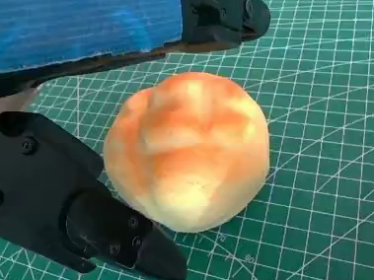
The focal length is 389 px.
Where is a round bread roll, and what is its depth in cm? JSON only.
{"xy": [187, 148], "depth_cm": 15.6}
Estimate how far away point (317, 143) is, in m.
0.20
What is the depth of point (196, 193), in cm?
15.3
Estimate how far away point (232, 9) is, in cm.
12.5
